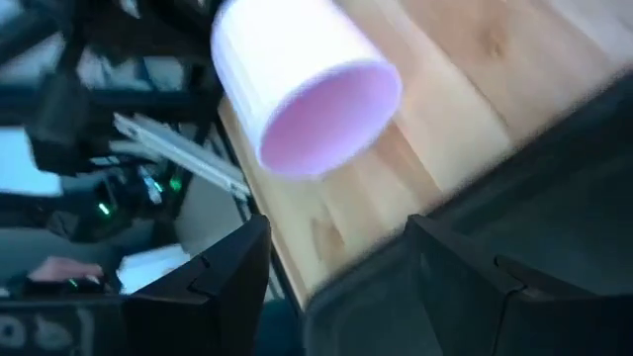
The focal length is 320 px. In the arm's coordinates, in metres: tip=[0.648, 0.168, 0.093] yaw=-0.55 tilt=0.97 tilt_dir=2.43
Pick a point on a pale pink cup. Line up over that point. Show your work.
Pale pink cup: at (323, 127)
Spot straight below the gripper: (473, 195)
Gap right in the image ≈ -0.081 m
Gap up in the image ≈ 0.029 m
Image right, in the arm's axes = (cos(yaw), sin(yaw)) = (cos(-0.55), sin(-0.55)) = (0.853, -0.523)
Image up, in the arm's axes = (-sin(yaw), cos(yaw)) = (0.523, 0.853)
Move = gap right × image right + gap up × image up = -0.081 × (0.853, -0.523) + 0.029 × (0.523, 0.853) = (-0.054, 0.067) m
Goal = tip + move = (0.648, 0.168) + (-0.054, 0.067) = (0.594, 0.235) m
Distance to move = √((-0.054)² + 0.067²) = 0.086 m
Lined up to begin with (within 0.02 m)? 0.086 ≥ 0.02, so no
